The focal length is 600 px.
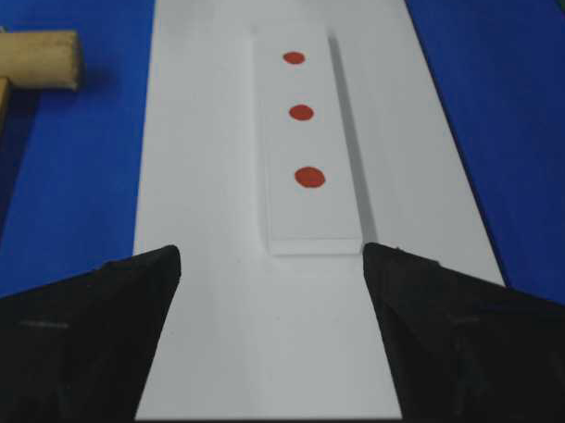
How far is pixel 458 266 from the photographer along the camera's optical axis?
0.379m

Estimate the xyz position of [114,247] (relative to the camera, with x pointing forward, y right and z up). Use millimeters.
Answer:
(380, -106, -23)

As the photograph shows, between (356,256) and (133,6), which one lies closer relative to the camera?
(356,256)

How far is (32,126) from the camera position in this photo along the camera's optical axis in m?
0.444

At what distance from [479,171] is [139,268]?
1.144ft

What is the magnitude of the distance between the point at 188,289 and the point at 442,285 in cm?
26.9

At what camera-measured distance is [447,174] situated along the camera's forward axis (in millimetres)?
426

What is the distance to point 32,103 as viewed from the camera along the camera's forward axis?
459 mm

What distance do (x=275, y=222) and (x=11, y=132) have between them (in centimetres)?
21.3

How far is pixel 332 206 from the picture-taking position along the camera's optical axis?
0.388 metres

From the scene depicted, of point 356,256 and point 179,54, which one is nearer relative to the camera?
point 356,256

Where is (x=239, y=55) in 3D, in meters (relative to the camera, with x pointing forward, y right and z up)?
(0.500, -0.036, 0.130)

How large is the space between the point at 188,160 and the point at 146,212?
5.2 cm

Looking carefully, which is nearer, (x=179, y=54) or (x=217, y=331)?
(x=217, y=331)

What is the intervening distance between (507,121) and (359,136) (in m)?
0.116

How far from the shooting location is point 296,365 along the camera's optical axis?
335mm

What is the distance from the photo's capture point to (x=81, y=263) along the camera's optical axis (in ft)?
1.220

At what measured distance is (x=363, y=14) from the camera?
53.7 centimetres

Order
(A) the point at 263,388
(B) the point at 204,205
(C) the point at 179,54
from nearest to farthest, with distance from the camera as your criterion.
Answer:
(A) the point at 263,388, (B) the point at 204,205, (C) the point at 179,54

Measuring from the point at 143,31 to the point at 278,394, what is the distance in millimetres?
340

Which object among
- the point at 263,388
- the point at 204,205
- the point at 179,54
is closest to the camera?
the point at 263,388

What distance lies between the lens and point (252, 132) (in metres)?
0.446

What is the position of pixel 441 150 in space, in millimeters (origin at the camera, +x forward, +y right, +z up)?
(439, 115, 44)
